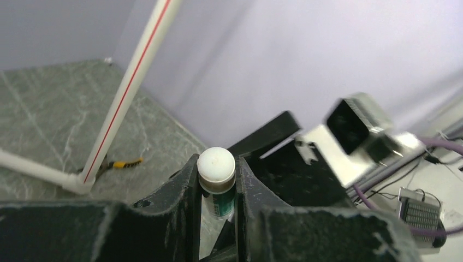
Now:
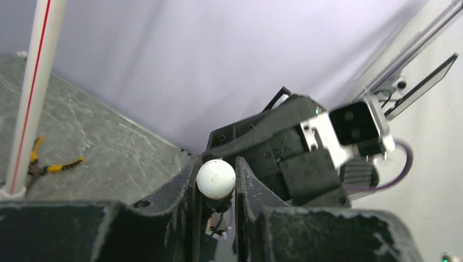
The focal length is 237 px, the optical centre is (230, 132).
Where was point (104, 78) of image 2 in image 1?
[169, 88]
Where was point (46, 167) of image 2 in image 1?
[112, 162]
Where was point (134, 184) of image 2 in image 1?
hidden
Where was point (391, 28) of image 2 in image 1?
out of view
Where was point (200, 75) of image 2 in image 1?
[259, 96]
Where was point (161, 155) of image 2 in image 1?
hidden
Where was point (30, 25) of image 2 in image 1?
[119, 37]
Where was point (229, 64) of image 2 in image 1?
[289, 89]
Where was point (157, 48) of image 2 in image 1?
[222, 66]
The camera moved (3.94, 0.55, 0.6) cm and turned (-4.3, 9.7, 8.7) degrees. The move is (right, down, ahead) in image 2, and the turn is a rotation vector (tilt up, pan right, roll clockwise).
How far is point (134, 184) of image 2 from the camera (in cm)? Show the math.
In image 1: hidden, so can't triangulate
Depth by eye ≈ 65.3 cm
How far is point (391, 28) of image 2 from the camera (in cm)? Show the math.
In image 1: out of view, so can't triangulate
Depth by eye ≈ 71.7 cm
